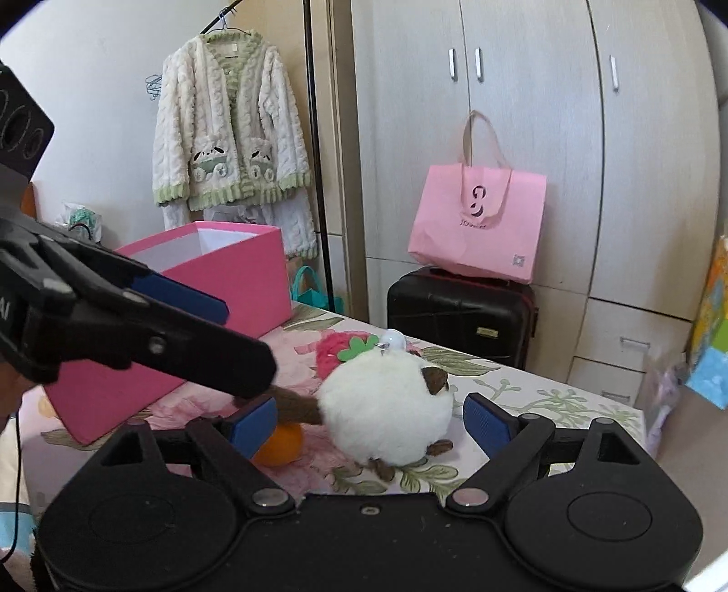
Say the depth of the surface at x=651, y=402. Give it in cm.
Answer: about 64.4cm
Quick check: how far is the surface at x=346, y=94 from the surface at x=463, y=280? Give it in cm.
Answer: about 81.0cm
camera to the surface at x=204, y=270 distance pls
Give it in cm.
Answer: about 27.6cm
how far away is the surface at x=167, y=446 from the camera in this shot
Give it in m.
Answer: about 0.076m
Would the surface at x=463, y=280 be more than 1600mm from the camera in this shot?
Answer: no
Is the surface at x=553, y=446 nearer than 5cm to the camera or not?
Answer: no
